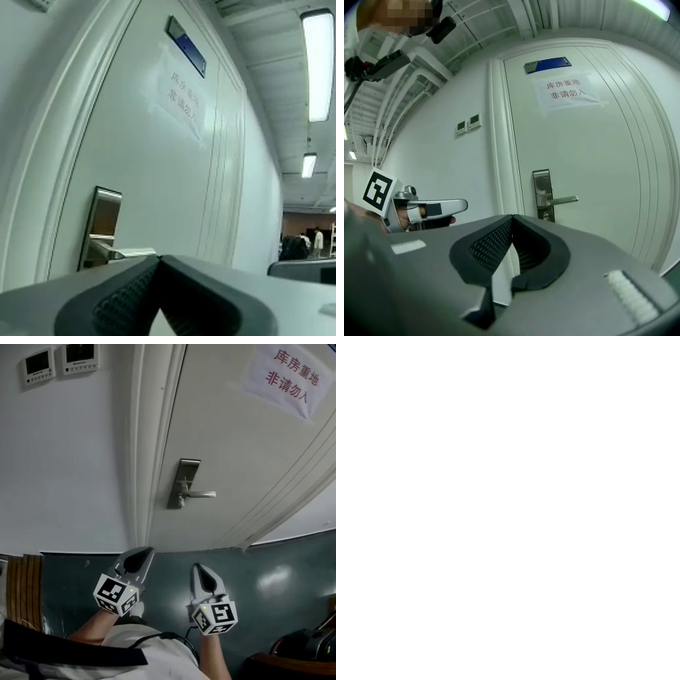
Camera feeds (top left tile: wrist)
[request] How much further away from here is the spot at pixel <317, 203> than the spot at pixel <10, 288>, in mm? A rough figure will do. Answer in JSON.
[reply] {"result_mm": 4591}
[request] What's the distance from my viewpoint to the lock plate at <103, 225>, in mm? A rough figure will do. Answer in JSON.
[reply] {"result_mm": 372}
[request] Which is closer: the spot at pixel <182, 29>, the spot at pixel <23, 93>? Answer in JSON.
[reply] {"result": "spot at pixel <23, 93>"}
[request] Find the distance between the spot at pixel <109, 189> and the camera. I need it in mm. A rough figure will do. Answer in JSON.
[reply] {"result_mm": 395}
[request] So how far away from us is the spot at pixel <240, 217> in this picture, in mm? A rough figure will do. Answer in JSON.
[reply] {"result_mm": 1163}
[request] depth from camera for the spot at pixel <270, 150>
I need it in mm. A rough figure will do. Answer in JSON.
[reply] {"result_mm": 2187}
